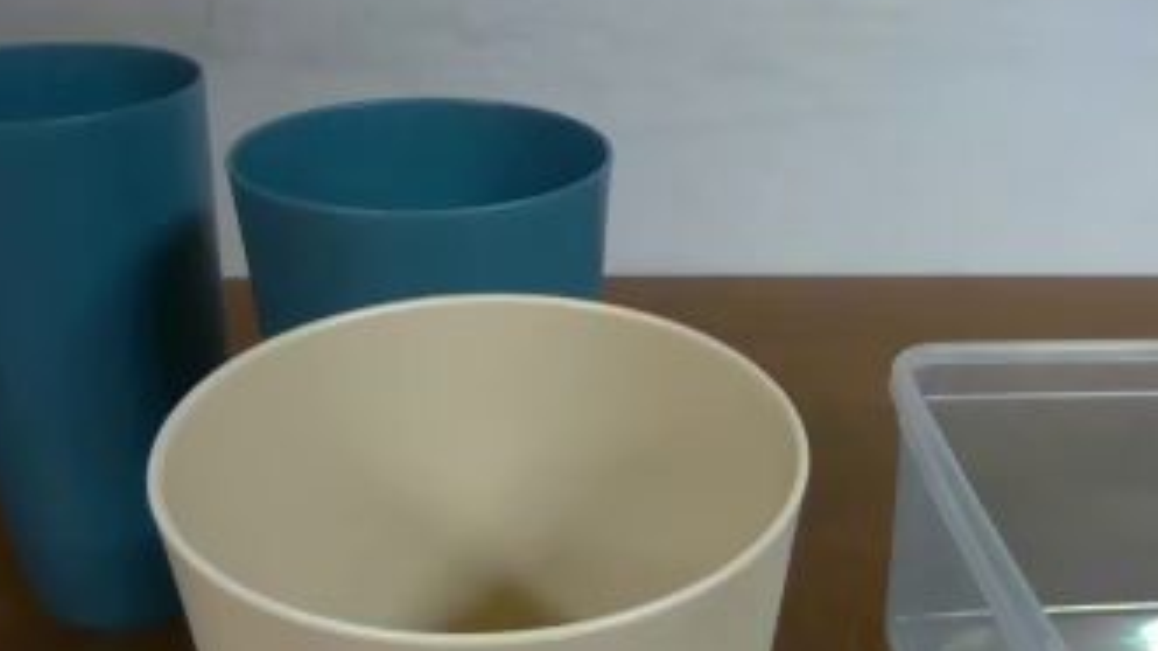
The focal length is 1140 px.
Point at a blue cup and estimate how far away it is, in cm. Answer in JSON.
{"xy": [36, 155], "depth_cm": 27.9}
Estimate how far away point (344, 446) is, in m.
0.19
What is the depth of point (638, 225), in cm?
63.7
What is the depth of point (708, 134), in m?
0.62
